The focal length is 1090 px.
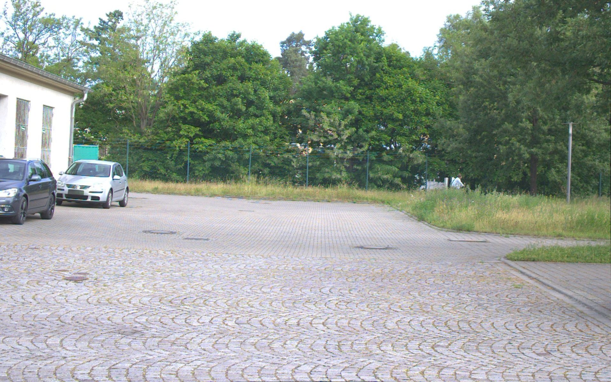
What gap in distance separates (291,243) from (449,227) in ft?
25.0

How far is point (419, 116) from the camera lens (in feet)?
217

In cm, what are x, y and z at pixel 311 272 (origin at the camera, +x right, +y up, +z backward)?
(11, -120, -1544)

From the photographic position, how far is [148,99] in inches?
2593

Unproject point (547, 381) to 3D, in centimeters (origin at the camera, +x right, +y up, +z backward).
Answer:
(175, -139, -784)

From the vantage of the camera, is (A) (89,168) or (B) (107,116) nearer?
(A) (89,168)

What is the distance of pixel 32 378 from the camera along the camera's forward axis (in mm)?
7467

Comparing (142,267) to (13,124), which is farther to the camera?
(13,124)

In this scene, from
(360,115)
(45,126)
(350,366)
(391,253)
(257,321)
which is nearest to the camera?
(350,366)

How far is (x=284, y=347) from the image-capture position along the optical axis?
29.6 feet

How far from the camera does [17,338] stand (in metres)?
9.08

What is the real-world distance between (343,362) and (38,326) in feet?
9.83

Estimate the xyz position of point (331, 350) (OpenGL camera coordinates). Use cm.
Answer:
(23, -133, -892)

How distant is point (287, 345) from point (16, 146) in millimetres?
24739

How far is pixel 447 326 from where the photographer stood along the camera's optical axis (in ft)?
34.8

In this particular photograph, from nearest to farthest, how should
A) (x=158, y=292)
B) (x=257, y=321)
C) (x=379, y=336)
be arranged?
(x=379, y=336)
(x=257, y=321)
(x=158, y=292)

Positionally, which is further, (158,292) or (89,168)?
(89,168)

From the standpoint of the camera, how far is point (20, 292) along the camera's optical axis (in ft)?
39.2

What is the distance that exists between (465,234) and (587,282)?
11.5 metres

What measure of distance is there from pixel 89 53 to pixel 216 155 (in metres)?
11.4

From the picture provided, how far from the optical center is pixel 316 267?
52.9ft

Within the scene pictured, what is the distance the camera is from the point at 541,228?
26.7m

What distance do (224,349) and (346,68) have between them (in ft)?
210
